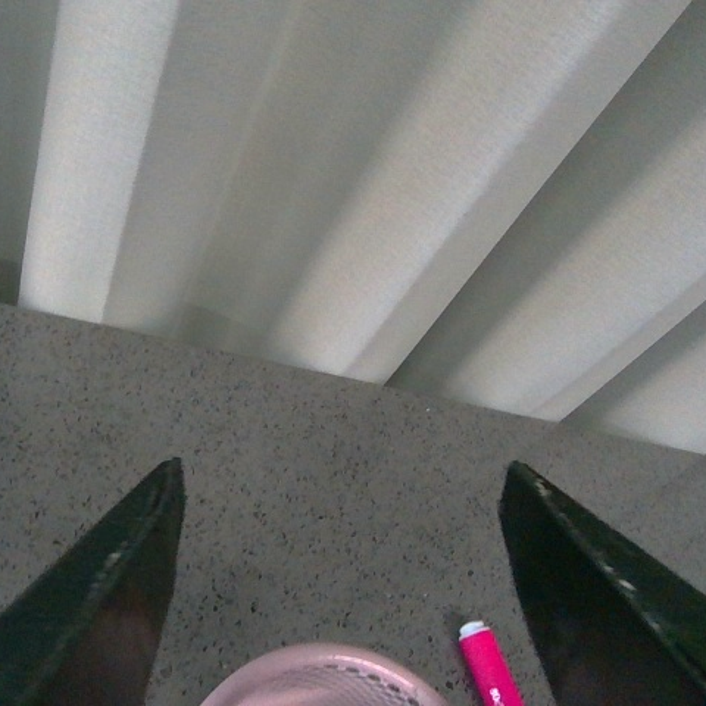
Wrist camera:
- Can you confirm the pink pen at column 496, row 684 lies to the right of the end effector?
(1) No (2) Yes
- 2
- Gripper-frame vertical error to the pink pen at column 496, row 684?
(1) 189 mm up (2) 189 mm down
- 2
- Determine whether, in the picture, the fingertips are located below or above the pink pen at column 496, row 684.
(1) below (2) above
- 2
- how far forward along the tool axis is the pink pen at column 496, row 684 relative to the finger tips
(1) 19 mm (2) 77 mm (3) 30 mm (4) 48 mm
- 2
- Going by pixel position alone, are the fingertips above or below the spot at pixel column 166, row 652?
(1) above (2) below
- 1
